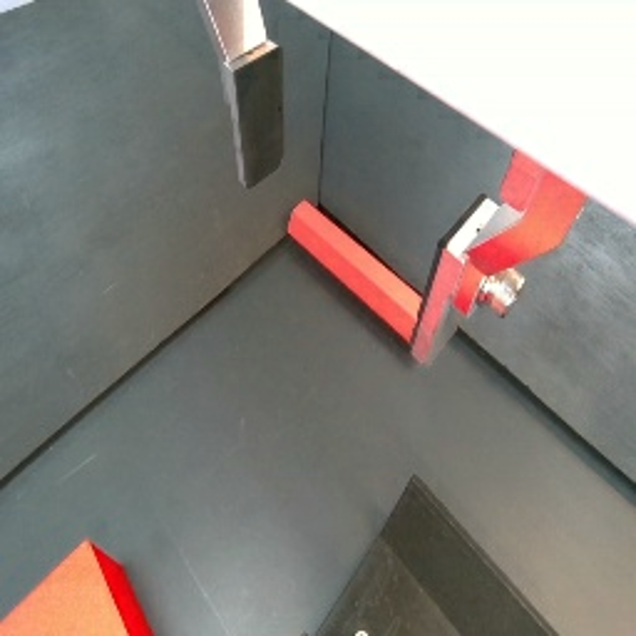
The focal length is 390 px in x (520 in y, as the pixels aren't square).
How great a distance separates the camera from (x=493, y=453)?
29.4cm

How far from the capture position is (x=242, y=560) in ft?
0.853

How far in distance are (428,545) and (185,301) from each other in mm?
238

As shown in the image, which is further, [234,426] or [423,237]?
[423,237]

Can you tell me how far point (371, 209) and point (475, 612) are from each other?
261mm

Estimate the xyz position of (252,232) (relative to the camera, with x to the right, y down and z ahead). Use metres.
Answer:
(-0.055, -0.063, 0.369)

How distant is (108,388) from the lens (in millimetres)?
317

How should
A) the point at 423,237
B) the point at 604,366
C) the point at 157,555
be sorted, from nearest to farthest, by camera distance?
the point at 157,555, the point at 604,366, the point at 423,237

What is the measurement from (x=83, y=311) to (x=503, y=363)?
335mm

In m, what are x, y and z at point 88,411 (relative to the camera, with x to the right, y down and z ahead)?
(-0.177, 0.054, 0.308)

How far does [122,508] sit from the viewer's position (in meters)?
0.275

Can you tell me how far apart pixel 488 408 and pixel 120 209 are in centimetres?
31.8

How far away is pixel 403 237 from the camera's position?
362mm

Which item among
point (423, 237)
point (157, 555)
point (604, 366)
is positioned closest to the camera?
point (157, 555)

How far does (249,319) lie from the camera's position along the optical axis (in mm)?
351

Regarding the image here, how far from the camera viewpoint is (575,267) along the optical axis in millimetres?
294

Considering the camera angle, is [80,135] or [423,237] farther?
[423,237]

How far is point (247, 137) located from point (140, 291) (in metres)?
0.202

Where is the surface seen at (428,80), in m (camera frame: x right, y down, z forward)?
(0.023, -0.035, 0.074)

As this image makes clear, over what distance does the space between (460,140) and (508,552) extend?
0.816ft

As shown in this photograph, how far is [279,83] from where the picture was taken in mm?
157

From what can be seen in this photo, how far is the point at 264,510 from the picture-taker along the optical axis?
0.901ft
